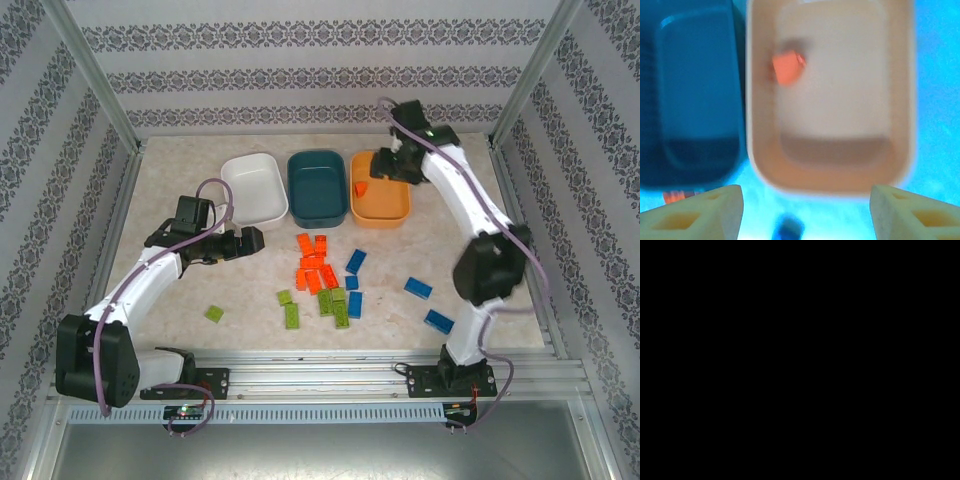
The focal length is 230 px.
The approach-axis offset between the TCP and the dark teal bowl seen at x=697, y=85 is 0.228m.
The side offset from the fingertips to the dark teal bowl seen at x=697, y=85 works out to 0.150m to the left.
